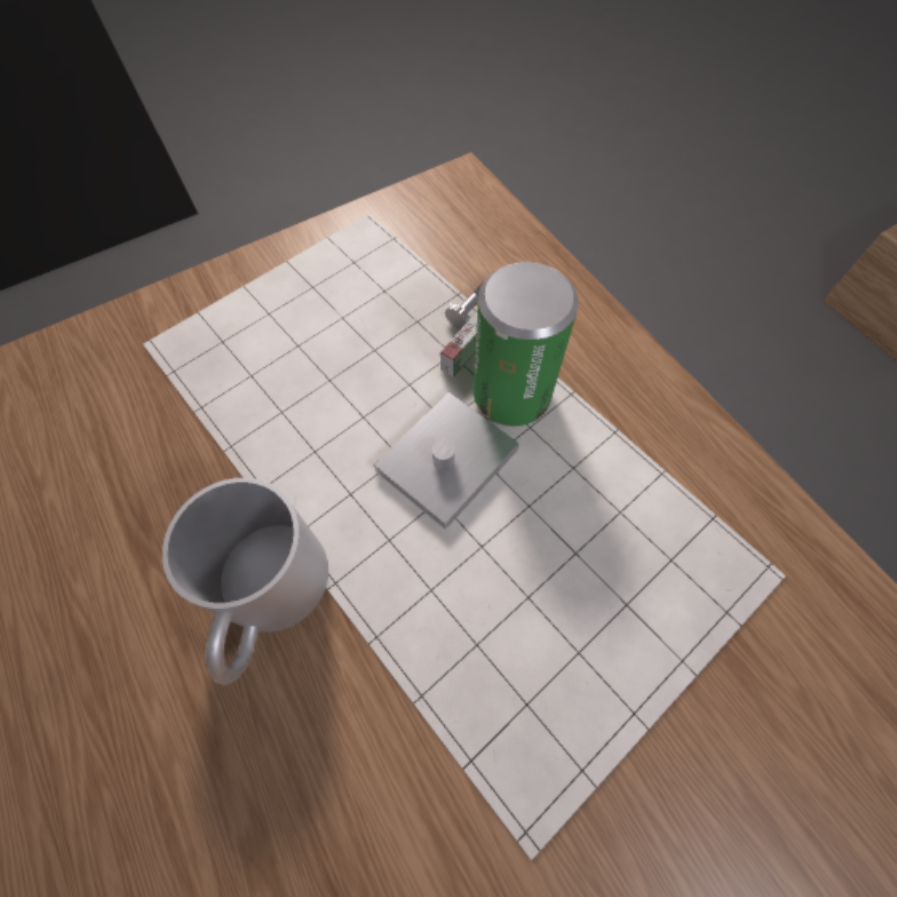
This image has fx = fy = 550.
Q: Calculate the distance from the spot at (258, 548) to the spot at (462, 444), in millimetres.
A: ~172 mm
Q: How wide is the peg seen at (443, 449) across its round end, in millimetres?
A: ~17 mm
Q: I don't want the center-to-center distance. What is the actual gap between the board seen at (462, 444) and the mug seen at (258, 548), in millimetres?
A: ~68 mm
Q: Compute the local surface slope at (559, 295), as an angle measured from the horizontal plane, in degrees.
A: ~0 degrees
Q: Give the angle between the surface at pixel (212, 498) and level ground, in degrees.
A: ~89 degrees
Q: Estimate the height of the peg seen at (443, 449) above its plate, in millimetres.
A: ~21 mm
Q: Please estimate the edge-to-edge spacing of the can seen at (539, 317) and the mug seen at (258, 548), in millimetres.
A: ~165 mm
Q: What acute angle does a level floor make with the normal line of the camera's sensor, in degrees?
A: ~63 degrees
